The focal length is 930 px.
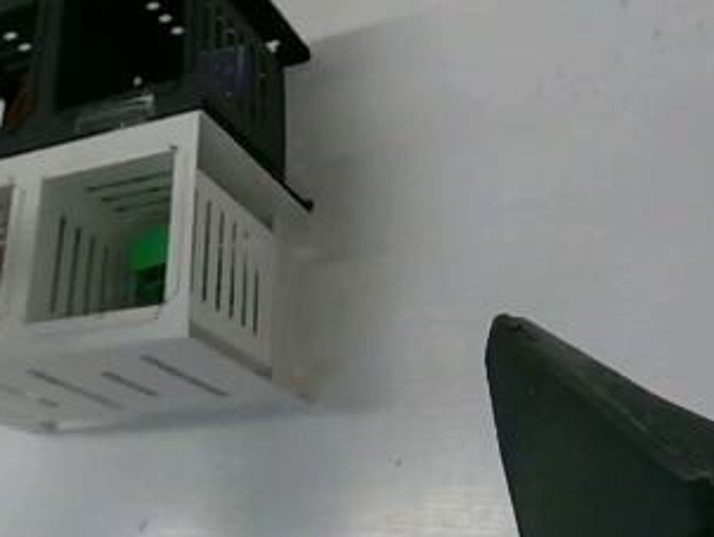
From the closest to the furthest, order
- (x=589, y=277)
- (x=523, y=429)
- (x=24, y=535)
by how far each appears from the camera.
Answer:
(x=523, y=429) < (x=589, y=277) < (x=24, y=535)

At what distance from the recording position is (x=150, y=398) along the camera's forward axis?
46.4cm

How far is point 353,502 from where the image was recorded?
45.9 cm

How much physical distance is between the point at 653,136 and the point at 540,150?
5.4 cm

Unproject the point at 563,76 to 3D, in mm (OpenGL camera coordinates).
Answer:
(107, 100, -494)

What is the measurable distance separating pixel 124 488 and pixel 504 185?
262mm

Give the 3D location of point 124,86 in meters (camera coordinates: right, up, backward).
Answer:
(-0.132, 0.103, -0.511)

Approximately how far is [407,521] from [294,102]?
248 mm

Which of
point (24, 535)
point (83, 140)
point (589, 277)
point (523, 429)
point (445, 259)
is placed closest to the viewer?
point (523, 429)

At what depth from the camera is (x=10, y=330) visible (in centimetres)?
40.4

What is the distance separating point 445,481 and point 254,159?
179 millimetres

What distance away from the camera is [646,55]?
482mm

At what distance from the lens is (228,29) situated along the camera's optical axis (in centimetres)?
46.7

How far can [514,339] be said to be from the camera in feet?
0.462

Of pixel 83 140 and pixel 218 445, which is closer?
pixel 83 140

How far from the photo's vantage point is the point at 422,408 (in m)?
0.463

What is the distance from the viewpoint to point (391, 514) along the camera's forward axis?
1.481 feet

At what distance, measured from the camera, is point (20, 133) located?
1.460ft

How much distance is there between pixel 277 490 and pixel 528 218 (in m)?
0.186

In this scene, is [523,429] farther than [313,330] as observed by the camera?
No

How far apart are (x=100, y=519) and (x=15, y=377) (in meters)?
0.122

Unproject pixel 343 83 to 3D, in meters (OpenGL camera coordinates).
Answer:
(-0.008, 0.108, -0.543)

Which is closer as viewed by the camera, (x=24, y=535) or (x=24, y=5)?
(x=24, y=5)
